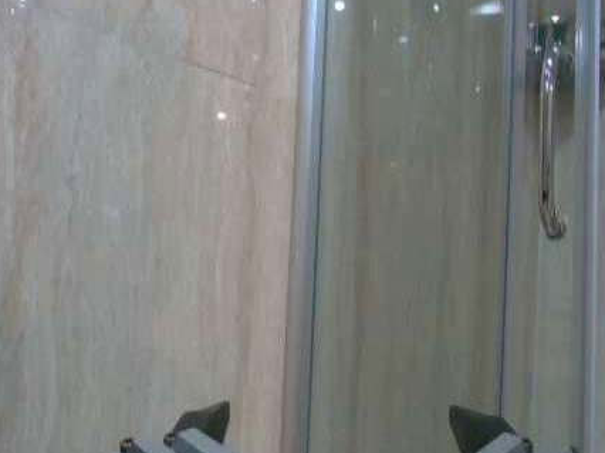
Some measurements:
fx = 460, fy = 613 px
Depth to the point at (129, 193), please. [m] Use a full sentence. Seen from the camera, the point at (129, 193) lies at a depth of 0.665 m.
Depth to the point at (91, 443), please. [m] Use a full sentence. Seen from the camera, the point at (91, 443) lies at a depth of 0.621 m.
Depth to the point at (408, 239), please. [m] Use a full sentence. Seen from the camera, the point at (408, 239) lies at a depth of 0.652 m.
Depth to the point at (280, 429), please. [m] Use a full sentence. Seen from the camera, the point at (280, 429) lies at a depth of 0.780 m.
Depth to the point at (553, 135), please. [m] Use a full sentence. Seen from the camera, the point at (553, 135) lies at a depth of 0.499 m.
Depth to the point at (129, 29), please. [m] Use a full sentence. Seen from the camera, the point at (129, 29) lies at a depth of 0.677 m.
